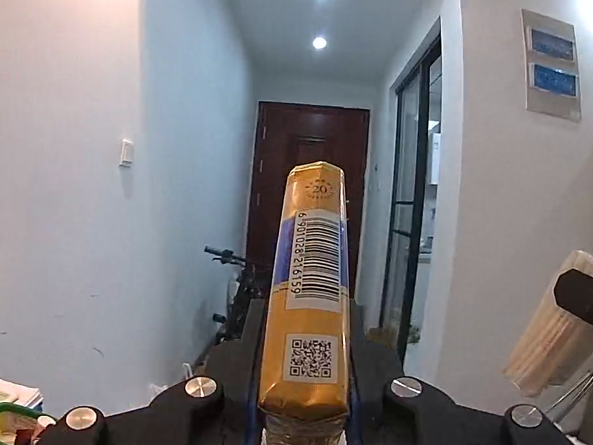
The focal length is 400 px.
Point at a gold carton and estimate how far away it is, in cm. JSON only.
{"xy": [303, 379], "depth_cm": 7.8}
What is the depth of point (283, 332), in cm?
8.7
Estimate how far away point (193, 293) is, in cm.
233.3
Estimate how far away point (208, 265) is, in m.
2.678
